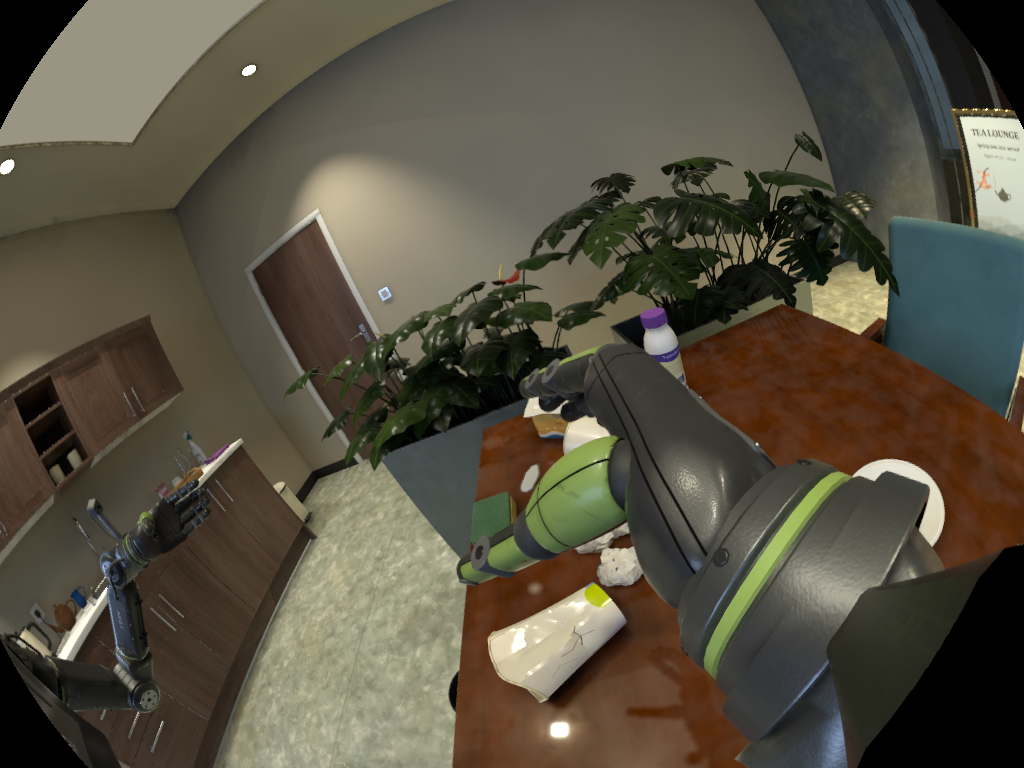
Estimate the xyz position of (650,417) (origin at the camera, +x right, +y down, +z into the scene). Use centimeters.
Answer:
(3.9, 0.9, 9.1)

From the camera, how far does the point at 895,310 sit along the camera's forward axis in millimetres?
493

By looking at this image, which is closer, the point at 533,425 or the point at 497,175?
the point at 533,425

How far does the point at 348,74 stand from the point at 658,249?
268.0 centimetres

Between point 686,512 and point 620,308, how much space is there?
254.4 centimetres

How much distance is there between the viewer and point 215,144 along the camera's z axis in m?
1.584

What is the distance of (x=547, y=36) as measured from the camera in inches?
61.58

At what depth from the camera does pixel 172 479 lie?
4.914 ft

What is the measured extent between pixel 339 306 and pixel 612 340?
210.7 cm

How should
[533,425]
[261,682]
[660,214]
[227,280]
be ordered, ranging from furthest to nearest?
[227,280] → [261,682] → [533,425] → [660,214]

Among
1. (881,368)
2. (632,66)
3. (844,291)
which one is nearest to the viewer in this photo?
(881,368)

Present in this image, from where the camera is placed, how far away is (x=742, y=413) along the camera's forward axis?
48.7cm

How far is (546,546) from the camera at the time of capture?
0.362 feet

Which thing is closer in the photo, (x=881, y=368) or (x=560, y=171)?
(x=881, y=368)

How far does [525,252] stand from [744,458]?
93.63 inches

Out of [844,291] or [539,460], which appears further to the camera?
[844,291]

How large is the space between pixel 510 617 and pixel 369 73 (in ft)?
10.018

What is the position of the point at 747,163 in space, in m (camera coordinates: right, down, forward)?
(1.888, -1.768, 1.906)

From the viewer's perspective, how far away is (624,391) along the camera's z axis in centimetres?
10.7

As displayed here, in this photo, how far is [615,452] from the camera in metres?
0.096

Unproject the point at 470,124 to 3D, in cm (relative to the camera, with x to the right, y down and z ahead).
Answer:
(-28.3, -176.8, 187.5)

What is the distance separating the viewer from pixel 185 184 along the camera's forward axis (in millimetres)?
1716

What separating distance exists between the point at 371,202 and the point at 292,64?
137.9 cm
